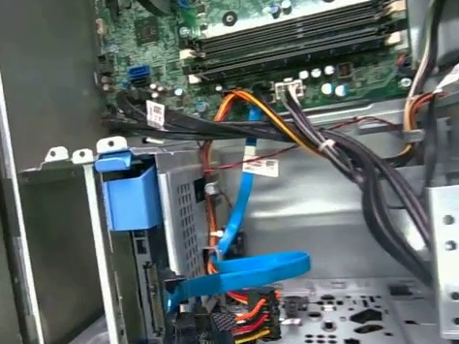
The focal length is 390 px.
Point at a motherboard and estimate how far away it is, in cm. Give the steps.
Position in the image: (197, 22)
Edges: (97, 31), (408, 31)
Size in the image = 408 − 97 = 311 px
Real size ≈ 24.5 cm
Depth = focal length × real size / size in the image = 390 × 24.5 / 311 = 30.7 cm
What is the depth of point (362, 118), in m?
0.28
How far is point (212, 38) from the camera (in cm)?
30.6
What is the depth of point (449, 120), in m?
0.20
